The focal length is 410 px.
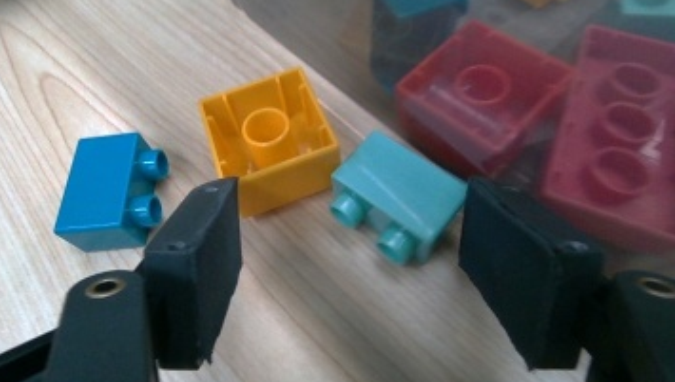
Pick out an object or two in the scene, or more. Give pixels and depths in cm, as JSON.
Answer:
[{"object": "orange block", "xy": [269, 141], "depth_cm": 11.8}, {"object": "teal block", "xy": [398, 198], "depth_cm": 10.5}, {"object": "blue block", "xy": [111, 189], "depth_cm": 11.2}]

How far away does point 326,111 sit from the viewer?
138mm

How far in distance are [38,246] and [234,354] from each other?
0.07m

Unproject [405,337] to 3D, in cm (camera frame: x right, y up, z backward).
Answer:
(1.7, -3.6, -10.4)

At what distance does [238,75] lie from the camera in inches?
5.93

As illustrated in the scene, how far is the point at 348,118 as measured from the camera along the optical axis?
5.32 inches

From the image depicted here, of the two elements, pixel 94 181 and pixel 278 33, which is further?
pixel 278 33

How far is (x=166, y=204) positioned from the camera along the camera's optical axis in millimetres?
126

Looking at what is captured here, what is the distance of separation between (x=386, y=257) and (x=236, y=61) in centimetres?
9.4

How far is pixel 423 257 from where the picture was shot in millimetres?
108

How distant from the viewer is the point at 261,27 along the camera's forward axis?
160 mm

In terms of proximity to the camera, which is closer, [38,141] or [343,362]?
[343,362]

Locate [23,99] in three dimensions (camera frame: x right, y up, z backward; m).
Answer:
(-0.121, 0.035, -0.153)

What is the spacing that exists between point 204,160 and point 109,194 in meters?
0.03

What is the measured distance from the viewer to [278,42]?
0.512 feet

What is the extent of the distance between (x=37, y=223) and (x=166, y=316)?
93 millimetres

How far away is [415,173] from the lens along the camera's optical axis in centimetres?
10.8

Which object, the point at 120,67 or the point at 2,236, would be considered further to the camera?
the point at 120,67
